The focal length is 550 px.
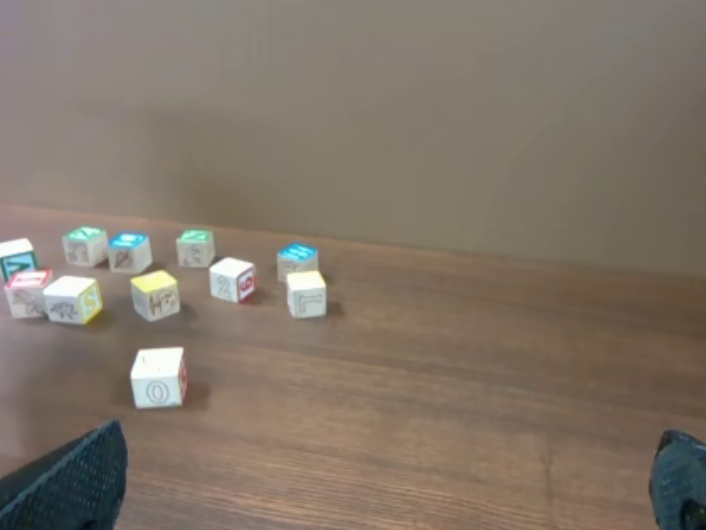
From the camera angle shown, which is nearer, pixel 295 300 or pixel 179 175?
pixel 295 300

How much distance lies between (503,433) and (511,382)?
0.057 m

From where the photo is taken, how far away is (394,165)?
0.604m

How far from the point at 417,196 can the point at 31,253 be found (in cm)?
39.2

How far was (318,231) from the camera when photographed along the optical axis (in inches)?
25.96

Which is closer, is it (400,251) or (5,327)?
(5,327)

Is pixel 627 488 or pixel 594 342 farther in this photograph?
pixel 594 342

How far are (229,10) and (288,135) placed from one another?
13.9 centimetres

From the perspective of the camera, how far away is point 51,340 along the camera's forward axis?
453 mm

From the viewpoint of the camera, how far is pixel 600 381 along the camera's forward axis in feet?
1.357

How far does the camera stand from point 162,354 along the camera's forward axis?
0.387 metres

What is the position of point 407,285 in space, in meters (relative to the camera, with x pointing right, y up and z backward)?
(0.056, -0.020, -0.549)

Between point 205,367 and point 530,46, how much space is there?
0.422 metres

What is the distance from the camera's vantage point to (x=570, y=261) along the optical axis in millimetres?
608

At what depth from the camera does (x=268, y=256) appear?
60.4 centimetres

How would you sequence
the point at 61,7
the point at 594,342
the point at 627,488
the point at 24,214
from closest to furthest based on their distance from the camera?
the point at 627,488 < the point at 594,342 < the point at 61,7 < the point at 24,214

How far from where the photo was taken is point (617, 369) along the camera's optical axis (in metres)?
0.428

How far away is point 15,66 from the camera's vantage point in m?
0.647

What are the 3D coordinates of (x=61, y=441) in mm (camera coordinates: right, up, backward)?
(-181, -110, -353)

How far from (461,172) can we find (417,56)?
130mm

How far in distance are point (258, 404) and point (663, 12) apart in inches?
19.61

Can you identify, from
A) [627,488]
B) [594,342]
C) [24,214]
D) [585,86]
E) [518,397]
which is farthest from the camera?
[24,214]

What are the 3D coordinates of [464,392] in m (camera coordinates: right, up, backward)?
(0.083, -0.094, -0.400)
